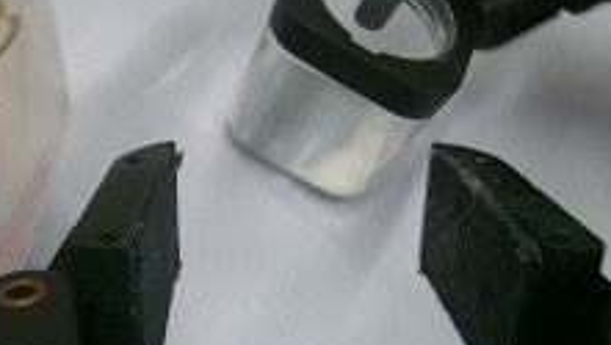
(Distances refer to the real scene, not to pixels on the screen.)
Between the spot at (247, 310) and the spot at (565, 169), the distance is 20.7 centimetres.
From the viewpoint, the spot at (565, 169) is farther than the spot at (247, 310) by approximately 11.2 centimetres.
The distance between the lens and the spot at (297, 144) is 25.3 centimetres.
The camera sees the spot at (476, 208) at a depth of 9.3 centimetres.
